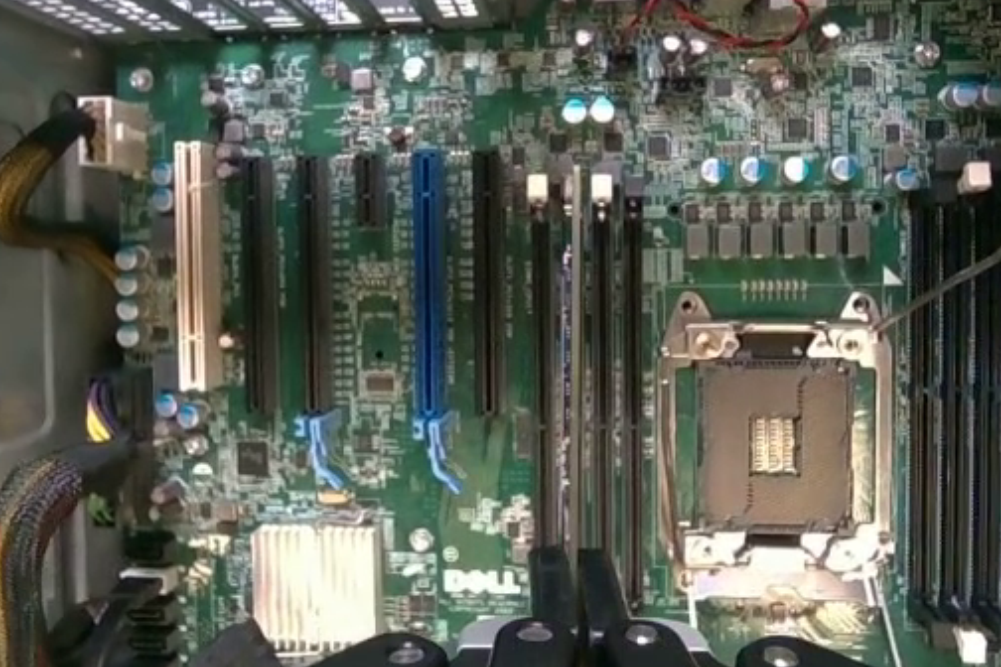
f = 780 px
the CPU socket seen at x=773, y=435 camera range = 26 cm
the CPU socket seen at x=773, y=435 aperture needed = 8 cm
